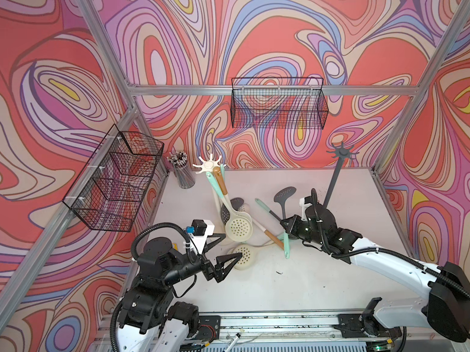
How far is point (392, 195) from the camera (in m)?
1.13
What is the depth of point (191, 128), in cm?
107.2
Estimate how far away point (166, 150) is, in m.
1.16
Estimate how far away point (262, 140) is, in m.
1.13
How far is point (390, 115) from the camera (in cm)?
102.3
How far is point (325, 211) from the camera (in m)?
0.60
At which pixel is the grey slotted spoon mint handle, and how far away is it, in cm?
(261, 203), 107.5 cm
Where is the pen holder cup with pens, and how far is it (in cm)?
(178, 160), 101.2 cm
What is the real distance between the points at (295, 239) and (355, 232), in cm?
36.3
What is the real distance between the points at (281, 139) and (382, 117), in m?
0.48
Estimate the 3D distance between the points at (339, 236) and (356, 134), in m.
0.69
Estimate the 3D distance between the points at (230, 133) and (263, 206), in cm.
39.8
